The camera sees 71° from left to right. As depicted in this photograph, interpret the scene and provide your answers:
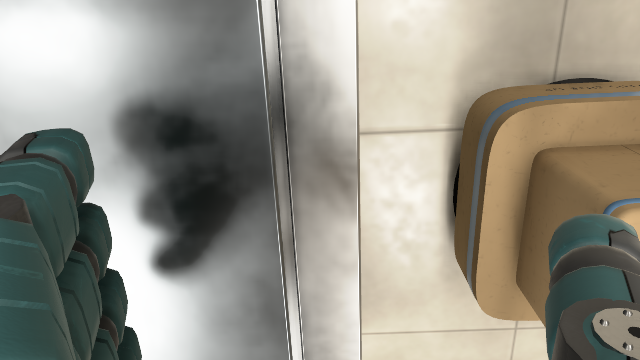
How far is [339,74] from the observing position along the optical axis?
228 millimetres

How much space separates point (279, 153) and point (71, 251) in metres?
0.102

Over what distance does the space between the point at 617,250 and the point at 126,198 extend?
188 mm

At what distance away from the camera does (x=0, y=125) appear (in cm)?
18.7

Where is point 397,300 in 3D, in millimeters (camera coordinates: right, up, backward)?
(215, -335, -1257)

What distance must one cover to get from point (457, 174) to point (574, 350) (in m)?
1.027

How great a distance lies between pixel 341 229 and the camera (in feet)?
0.861

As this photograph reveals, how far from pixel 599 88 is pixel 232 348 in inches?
39.00

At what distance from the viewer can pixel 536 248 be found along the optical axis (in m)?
0.883

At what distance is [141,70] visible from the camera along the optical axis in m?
0.178

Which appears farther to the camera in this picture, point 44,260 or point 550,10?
point 550,10

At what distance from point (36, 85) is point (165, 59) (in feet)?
0.177

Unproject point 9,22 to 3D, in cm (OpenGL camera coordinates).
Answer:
(-11.8, 6.0, -17.2)

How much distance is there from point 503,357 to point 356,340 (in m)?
1.236

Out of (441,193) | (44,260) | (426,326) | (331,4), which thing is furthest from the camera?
(426,326)

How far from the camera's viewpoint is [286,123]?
23.8 cm

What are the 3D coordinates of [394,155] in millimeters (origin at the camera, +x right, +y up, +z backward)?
(180, 59, -1093)

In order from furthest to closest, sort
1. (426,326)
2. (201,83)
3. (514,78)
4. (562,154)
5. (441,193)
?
(426,326)
(441,193)
(514,78)
(562,154)
(201,83)

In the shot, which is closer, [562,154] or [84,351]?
[84,351]

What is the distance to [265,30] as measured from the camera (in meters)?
0.178

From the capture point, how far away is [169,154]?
7.55 inches

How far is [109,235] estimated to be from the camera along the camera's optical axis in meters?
0.167

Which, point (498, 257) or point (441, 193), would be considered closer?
point (498, 257)
